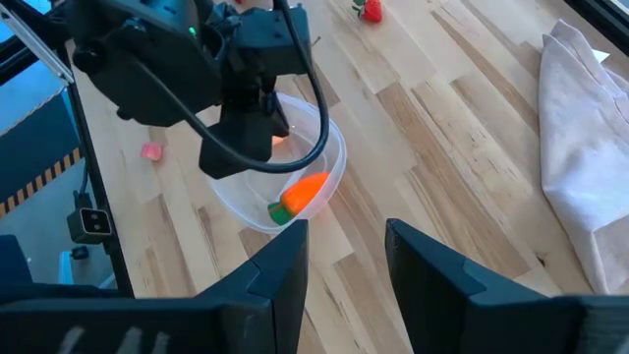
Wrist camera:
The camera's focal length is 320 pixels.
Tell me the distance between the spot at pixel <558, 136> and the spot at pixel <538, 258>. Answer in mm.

~144 mm

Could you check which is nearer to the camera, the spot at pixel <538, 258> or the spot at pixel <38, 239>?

the spot at pixel <538, 258>

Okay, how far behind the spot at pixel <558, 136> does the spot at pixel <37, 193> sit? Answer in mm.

~1333 mm

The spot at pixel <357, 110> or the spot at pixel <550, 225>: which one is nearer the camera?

the spot at pixel <550, 225>

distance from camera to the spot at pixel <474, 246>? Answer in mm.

~377 mm

